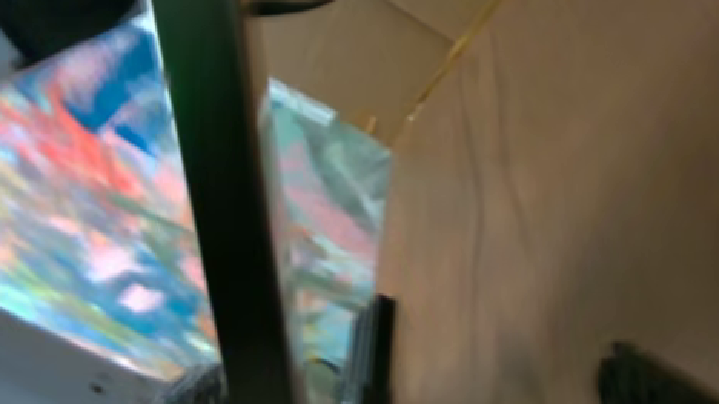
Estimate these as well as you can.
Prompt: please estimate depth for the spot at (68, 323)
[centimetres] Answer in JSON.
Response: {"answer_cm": 144.2}

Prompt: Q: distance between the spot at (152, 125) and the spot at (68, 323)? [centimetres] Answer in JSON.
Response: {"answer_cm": 83.9}

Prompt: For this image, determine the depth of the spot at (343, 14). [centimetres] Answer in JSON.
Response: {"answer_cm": 71.4}

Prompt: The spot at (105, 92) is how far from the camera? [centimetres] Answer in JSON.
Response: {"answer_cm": 88.6}

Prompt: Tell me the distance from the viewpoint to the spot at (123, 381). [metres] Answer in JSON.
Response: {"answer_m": 0.333}

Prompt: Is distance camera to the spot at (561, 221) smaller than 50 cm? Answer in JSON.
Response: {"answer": true}

